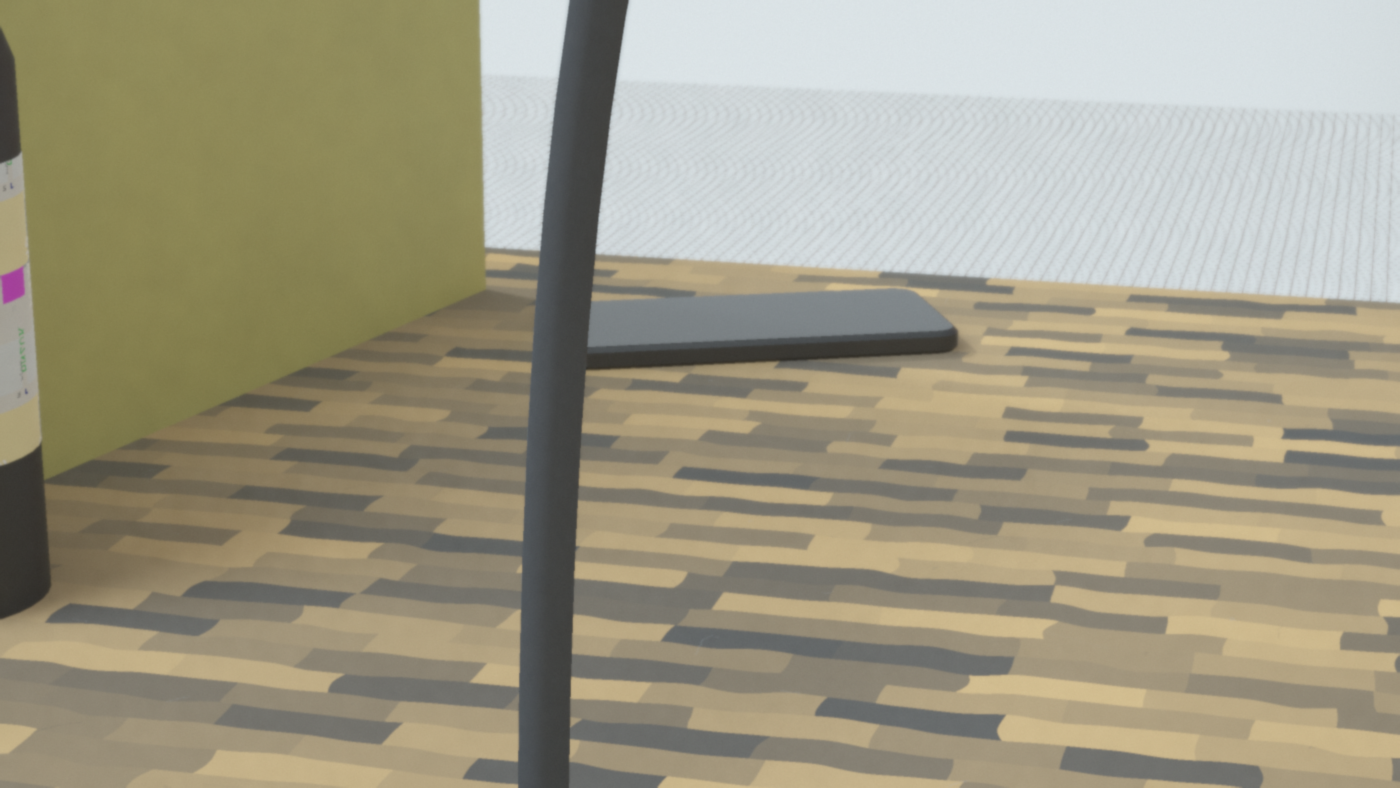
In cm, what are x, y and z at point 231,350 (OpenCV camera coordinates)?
(-15.2, -1.4, 85.6)

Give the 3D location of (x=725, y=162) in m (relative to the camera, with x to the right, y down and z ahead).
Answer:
(0.045, -0.407, 4.623)

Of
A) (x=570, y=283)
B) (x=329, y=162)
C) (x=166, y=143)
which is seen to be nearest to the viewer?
(x=570, y=283)

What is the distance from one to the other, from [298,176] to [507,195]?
3477mm

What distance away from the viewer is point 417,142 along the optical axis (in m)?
0.95

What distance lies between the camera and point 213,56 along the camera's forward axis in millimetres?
827

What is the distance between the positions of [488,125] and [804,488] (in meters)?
4.26

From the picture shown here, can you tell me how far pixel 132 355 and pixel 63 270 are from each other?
45 mm

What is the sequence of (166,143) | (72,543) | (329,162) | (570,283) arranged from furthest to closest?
(329,162)
(166,143)
(72,543)
(570,283)

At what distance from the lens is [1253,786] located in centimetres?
56.9

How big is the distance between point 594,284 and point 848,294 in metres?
0.11

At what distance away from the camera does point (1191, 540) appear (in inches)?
28.55

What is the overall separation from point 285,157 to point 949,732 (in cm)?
37.0

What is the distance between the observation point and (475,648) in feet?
2.12

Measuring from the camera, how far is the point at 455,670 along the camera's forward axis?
2.074ft

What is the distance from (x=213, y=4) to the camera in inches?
32.45

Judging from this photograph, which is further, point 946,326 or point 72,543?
point 946,326

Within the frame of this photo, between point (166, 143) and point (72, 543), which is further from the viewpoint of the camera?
point (166, 143)

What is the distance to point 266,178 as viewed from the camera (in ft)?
2.83

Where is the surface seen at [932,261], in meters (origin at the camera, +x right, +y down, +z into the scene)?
(0.343, -0.196, 3.883)

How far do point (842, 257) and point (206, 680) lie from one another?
130.28 inches

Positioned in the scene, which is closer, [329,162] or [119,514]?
[119,514]

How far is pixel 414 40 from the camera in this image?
3.074ft
